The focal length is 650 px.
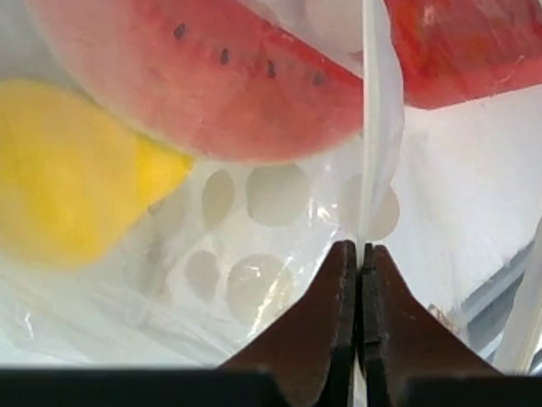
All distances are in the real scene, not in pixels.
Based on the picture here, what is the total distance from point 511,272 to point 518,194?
0.06 metres

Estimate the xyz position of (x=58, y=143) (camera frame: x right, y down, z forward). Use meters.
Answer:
(-0.092, -0.027, 0.300)

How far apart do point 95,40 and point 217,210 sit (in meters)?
0.10

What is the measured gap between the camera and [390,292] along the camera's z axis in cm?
10.8

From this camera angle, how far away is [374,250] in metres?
0.14

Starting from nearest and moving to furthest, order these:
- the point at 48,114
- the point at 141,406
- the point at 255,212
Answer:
the point at 141,406 → the point at 48,114 → the point at 255,212

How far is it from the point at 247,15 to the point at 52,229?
13.5 cm

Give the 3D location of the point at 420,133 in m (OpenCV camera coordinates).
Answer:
(0.088, -0.041, 0.371)

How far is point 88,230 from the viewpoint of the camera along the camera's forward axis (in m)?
0.31

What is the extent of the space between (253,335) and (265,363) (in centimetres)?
29.0

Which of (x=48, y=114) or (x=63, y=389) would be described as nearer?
(x=63, y=389)

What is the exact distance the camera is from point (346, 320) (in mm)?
97

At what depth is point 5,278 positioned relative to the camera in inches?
12.34

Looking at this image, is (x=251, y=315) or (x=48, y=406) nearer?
(x=48, y=406)

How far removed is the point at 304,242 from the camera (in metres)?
0.36

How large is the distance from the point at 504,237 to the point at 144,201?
238 mm

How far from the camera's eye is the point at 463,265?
1.339 ft

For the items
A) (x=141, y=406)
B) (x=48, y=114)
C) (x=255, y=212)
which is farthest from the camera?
(x=255, y=212)

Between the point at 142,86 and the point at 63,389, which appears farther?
the point at 142,86

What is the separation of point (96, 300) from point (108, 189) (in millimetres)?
62

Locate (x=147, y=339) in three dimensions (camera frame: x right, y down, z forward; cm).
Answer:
(-6.2, 7.0, 34.8)

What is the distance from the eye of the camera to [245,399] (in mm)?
33

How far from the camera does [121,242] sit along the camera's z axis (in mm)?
325
